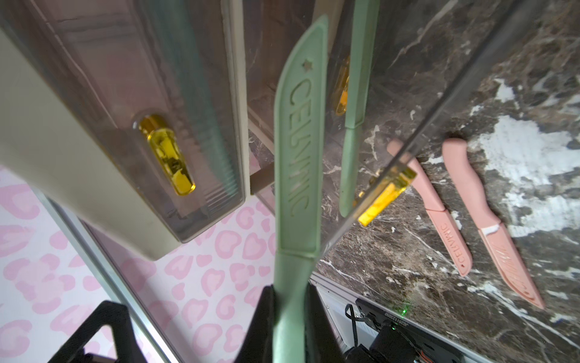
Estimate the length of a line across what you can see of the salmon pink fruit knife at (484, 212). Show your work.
Physical span ≈ 16.5 cm
Edge pixels: (448, 139), (526, 299)
Apparent span = √((526 − 448)² + (299 − 139)²) = 178 px
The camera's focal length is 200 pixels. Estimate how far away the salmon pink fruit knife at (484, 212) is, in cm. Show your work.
Distance from the camera = focal length × physical span / apparent span = 200 × 16.5 / 178 = 18.5 cm
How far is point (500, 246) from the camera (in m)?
0.191
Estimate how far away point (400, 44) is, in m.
0.183
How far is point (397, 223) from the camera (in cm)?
28.2
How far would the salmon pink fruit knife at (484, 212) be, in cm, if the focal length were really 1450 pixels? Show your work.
Distance from the camera = focal length × physical span / apparent span = 1450 × 16.5 / 178 = 134.4 cm
